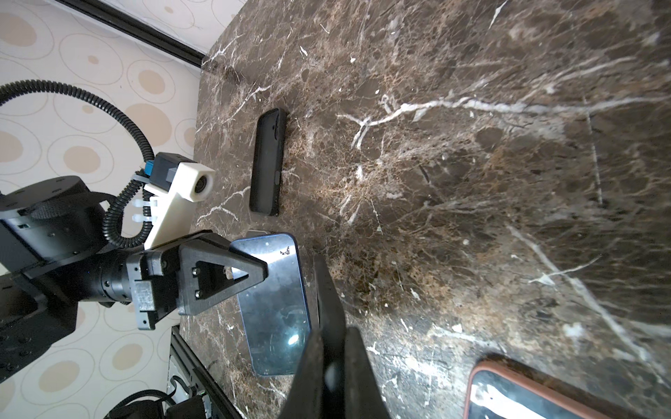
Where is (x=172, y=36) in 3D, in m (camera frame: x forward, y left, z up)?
(0.635, 0.441, 0.433)

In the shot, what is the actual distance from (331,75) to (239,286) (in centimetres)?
24.4

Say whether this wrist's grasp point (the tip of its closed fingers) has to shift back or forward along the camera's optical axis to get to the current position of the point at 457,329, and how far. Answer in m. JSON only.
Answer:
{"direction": "forward", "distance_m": 0.074}

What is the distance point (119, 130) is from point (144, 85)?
133mm

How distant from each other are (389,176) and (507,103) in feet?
0.318

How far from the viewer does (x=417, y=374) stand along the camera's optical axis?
0.185 meters

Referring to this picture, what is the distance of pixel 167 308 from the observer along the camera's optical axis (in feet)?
0.730

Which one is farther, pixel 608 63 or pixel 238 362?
pixel 238 362

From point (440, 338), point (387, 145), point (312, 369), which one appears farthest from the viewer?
point (387, 145)

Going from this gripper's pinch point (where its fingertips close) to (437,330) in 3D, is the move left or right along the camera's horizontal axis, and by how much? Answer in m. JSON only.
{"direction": "right", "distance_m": 0.078}

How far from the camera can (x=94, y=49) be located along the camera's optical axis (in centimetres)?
55.8

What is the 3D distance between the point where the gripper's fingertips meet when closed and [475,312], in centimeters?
12.0

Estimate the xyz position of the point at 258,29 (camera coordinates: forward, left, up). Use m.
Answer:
(0.430, 0.142, 0.305)

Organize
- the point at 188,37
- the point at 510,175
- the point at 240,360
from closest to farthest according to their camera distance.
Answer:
the point at 510,175 < the point at 240,360 < the point at 188,37

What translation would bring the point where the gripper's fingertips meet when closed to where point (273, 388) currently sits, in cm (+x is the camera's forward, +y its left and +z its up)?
(21.9, 8.1, -17.7)

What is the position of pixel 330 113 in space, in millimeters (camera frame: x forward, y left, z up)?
(277, 6, 104)

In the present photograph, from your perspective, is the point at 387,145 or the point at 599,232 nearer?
the point at 599,232

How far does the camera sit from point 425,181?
19.3 cm

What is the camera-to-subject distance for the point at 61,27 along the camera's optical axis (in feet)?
1.713

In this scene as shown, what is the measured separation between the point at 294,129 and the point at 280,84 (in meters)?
0.087

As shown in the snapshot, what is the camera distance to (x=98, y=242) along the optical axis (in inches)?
8.86

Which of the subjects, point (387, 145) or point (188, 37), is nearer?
point (387, 145)

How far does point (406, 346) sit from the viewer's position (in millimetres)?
193

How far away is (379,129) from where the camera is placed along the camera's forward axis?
0.228 m

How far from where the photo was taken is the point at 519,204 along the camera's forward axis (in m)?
0.150

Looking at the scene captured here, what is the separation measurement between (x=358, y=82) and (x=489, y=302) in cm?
22.3

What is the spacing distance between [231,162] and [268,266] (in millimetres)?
299
